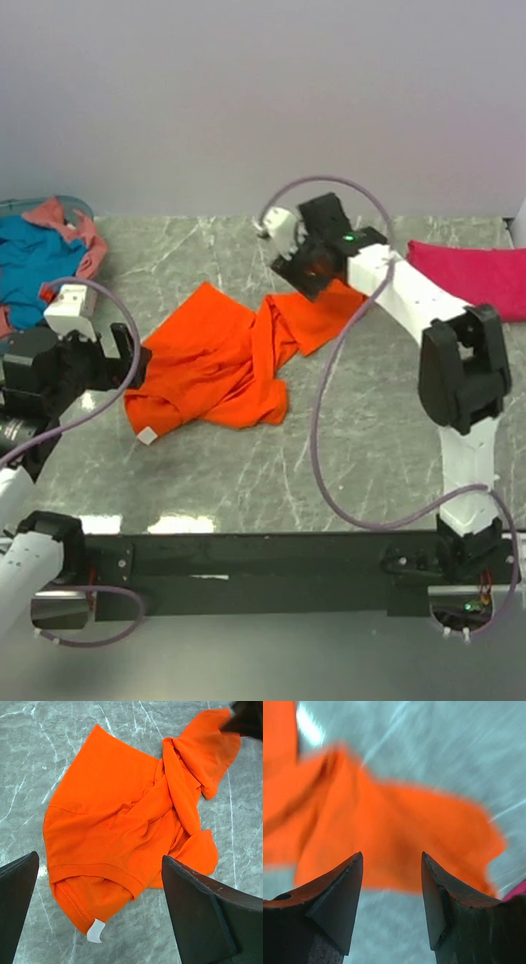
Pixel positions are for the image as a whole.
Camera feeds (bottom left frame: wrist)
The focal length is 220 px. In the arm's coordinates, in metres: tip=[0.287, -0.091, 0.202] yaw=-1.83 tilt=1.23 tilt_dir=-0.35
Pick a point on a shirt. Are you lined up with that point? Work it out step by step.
Shirt: pixel (136, 816)
Spot straight below the gripper: (74, 884)
Error right in the picture ≈ 0.094 m
Error up in the picture ≈ 0.111 m
Picture right, in the arm's axes = (cos(yaw), sin(yaw)) = (cos(-1.83), sin(-1.83)) = (-0.256, -0.967)
Picture up, in the arm's axes = (-sin(yaw), cos(yaw)) = (0.967, -0.256)
Move = error right × picture right + error up × picture up = 0.094 × (-0.256, -0.967) + 0.111 × (0.967, -0.256) = (0.083, -0.119) m
Goal = tip + move = (0.287, -0.091) + (0.083, -0.119) = (0.370, -0.210) m
Distance to move = √(0.083² + (-0.119)²) = 0.145 m
Lined up (within 0.02 m)? 0.145 ≥ 0.02, so no
